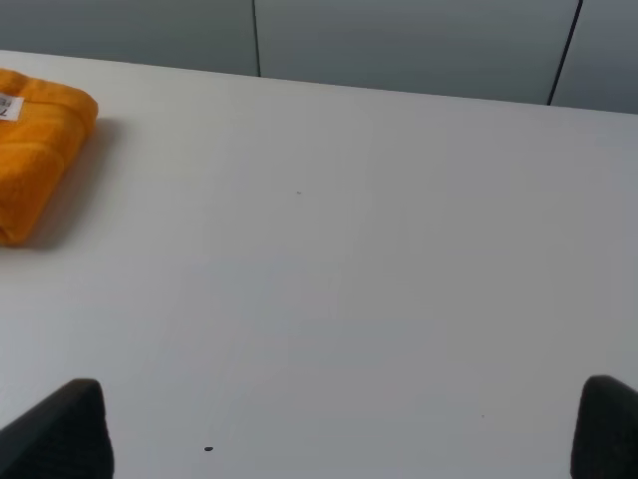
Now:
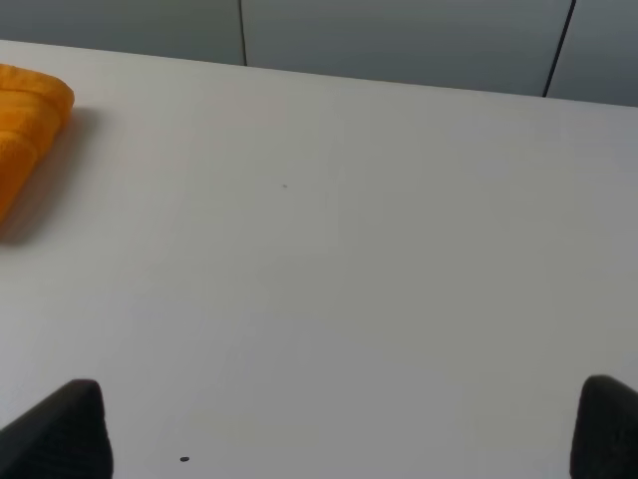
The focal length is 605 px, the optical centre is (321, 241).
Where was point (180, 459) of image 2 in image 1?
[204, 449]
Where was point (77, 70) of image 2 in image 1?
[100, 82]
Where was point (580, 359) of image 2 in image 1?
[580, 358]
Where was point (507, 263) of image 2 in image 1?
[511, 267]
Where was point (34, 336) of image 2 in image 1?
[64, 335]
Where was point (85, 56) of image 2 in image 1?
[107, 69]
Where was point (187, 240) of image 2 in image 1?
[206, 245]
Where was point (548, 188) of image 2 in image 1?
[551, 194]
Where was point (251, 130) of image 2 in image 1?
[266, 139]
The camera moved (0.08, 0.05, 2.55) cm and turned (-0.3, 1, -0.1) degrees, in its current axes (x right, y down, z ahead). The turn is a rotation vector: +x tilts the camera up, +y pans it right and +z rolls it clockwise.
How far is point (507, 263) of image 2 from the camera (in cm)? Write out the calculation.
Same point in image 1: (511, 267)
Lens distortion: small
Corrected for the turn = (511, 267) rotated by (0.3, -1, 0.1) degrees = (499, 264)
Shift in x = 499 - 507 = -8 px, too small to triangulate
Depth by eye ≈ 48.6 cm
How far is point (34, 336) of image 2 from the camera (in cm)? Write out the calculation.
Same point in image 1: (64, 335)
Lens distortion: small
Corrected for the turn = (64, 335) rotated by (0.3, -1, 0.1) degrees = (51, 332)
Shift in x = 51 - 34 = 17 px
Pixels from centre = 51 - 321 = -270 px
Depth = (focal length × move right - pixels from centre × move ahead) / shift = (605 × 0.08 - (-270) × 2.55) / 17 = (48.4 - (-688.5)) / 17 = 736.9 / 17 = 43.3 cm
